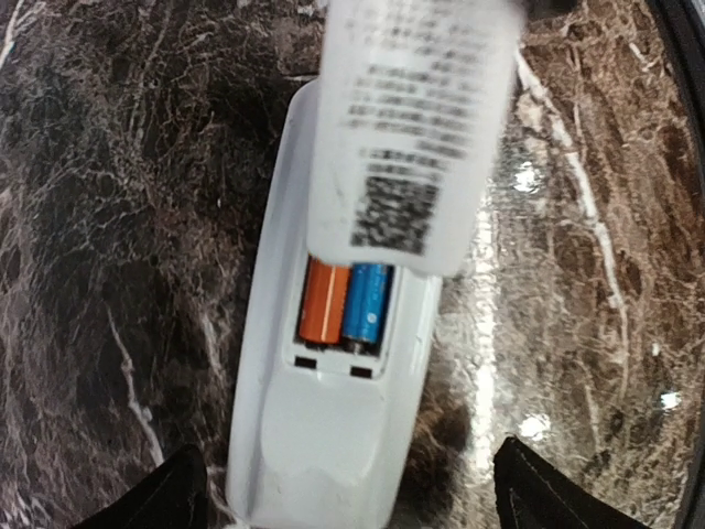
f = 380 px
To be level with the orange battery seen at <326, 281>, the gripper must still advance 1.5 cm.
Relative to the jaws, the side-to-side position of the labelled white cover seen at <416, 72> is 0.6 cm to the right.
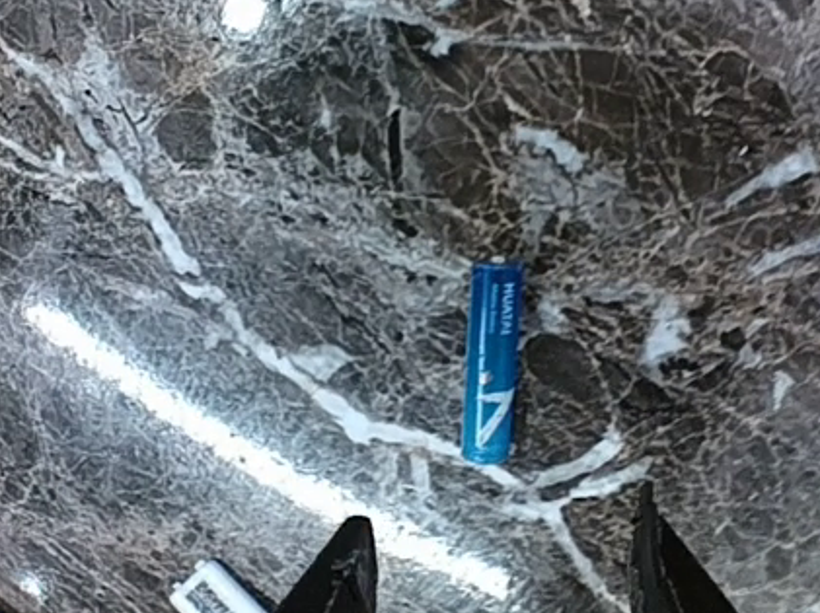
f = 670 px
To be level with the small blue cylindrical battery seen at <493, 327>, the gripper must still advance 4.5 cm.
Relative to the jaws, the side-to-side position of the small blue cylindrical battery seen at <493, 327> is 0.2 cm to the left.
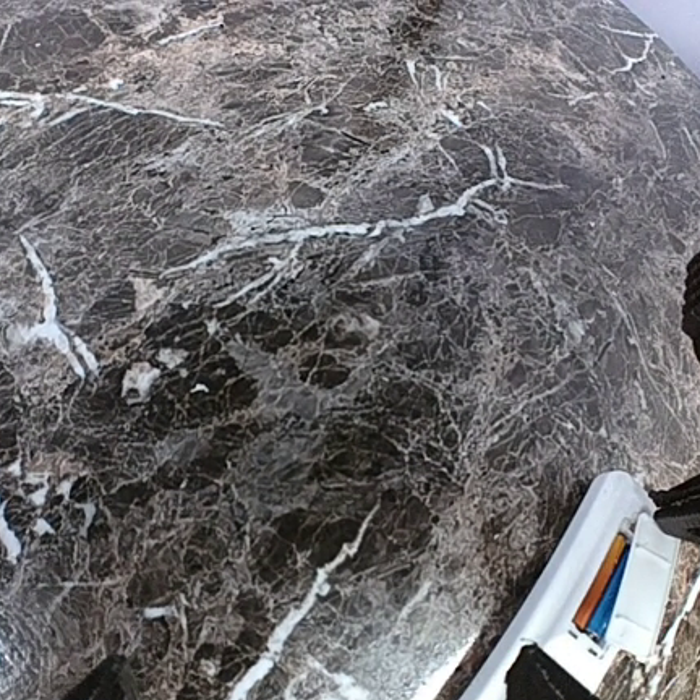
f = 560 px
To be level with the orange battery seen at <593, 597>, the gripper must still advance 7.7 cm.
Relative to the jaws, the side-to-side position of the orange battery seen at <593, 597> is 10.7 cm to the right.
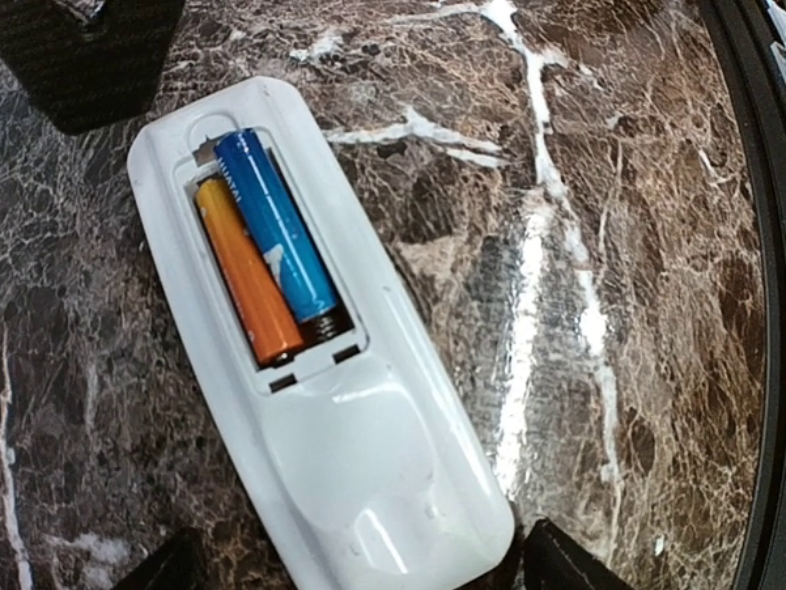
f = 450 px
To be level with the orange battery seen at <272, 332>, the gripper must still advance 1.5 cm.
Relative to the jaws, the side-to-side position of the orange battery seen at <272, 332> is 1.9 cm to the left.
